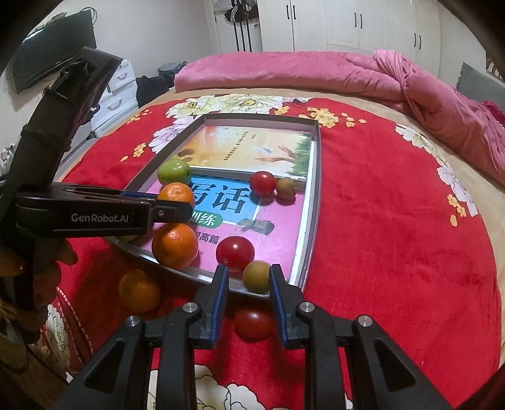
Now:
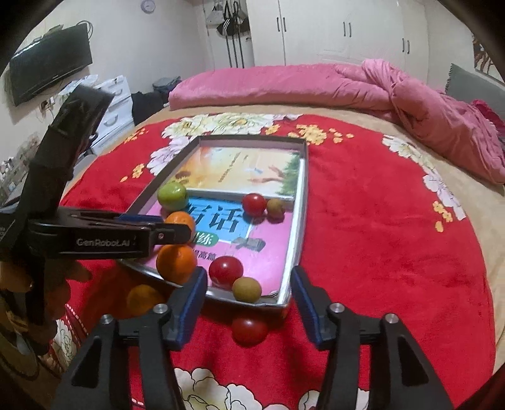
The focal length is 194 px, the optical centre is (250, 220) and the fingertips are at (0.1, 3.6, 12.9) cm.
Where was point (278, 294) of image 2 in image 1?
[288, 283]
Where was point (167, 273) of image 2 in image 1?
[163, 257]
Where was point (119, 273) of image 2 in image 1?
[113, 256]
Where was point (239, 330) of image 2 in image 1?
[243, 324]
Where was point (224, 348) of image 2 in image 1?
[225, 343]
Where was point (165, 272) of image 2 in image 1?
[161, 256]
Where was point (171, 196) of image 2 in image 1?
[173, 173]
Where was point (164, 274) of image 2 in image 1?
[160, 258]
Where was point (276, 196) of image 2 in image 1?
[287, 175]
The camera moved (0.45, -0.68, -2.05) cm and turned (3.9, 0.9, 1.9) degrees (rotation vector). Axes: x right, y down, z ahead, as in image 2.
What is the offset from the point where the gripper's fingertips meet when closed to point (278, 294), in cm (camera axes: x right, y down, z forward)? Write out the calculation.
Match in image 1: (288, 283)
Lens distortion: small
Without the rotation = (288, 283) rotated by (-3.9, -0.9, -1.9) degrees = (288, 296)
Shift in x = 288 − 278 = 10 px
Pixels from centre = 288 − 250 = 38 px
Depth = (focal length × move right − pixels from centre × move ahead) / shift = (194 × 0.45 − 38 × (-2.05)) / 10 = (87.3 − (-77.9)) / 10 = 165.2 / 10 = 16.5 cm
Right of the camera ≈ 2.5 cm
Down from the camera ≈ 6.7 cm
Offset = (right, down, depth) − fingertips = (2.5, 6.7, 16.5) − (0.1, 3.6, 12.9) = (2.4, 3.1, 3.6) cm
If I closed now, would that point be between the fingertips? no
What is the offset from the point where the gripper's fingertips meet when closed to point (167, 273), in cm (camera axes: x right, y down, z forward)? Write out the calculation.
Match in image 1: (163, 257)
Lens distortion: small
Without the rotation = (163, 257) rotated by (-3.9, -0.9, -1.9) degrees = (159, 274)
Shift in x = 159 − 167 = -8 px, too small to triangulate
Depth by eye ≈ 16.6 cm
Right of the camera ≈ -7.8 cm
Down from the camera ≈ 5.0 cm
Offset = (right, down, depth) − fingertips = (-7.8, 5.0, 16.6) − (0.1, 3.6, 12.9) = (-7.9, 1.4, 3.7) cm
If I closed now, would that point be between the fingertips? no
